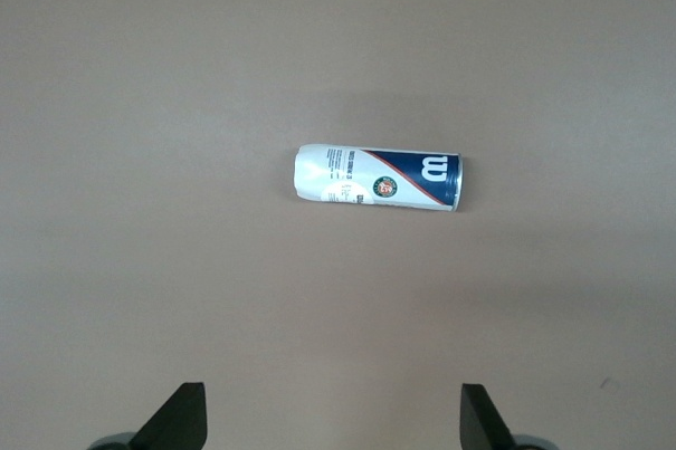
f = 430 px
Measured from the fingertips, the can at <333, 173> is 16.0 inches away.
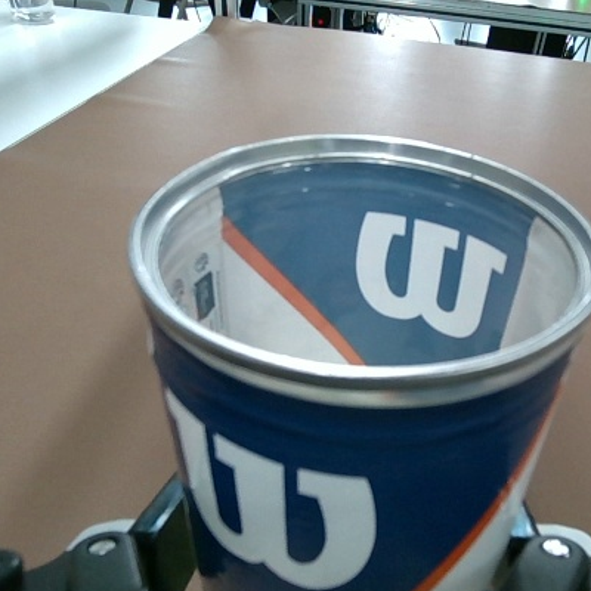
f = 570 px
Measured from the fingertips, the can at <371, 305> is 2.3 inches away.
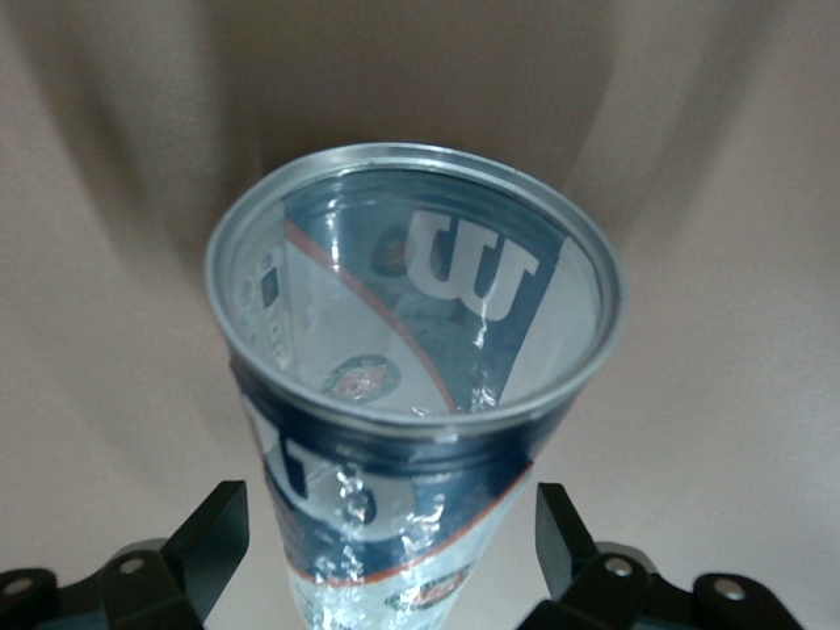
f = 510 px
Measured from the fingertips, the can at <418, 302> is 2.7 inches away.
